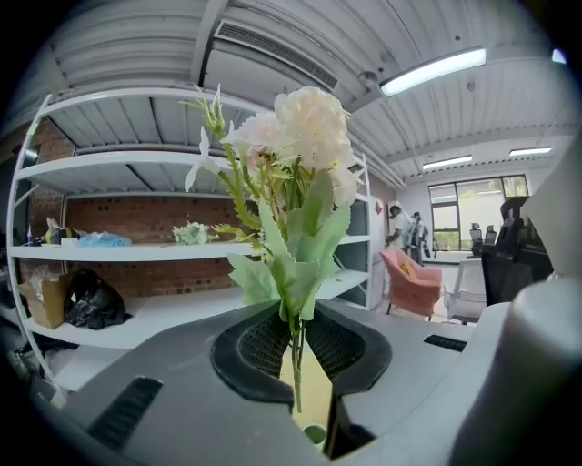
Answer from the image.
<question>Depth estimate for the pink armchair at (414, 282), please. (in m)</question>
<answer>1.023 m</answer>
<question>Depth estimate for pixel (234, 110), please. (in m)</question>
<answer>0.651 m</answer>
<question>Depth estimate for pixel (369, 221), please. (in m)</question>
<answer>1.474 m</answer>
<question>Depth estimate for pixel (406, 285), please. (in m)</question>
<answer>1.100 m</answer>
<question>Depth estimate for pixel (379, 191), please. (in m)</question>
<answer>3.468 m</answer>
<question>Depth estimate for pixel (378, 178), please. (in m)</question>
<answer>3.495 m</answer>
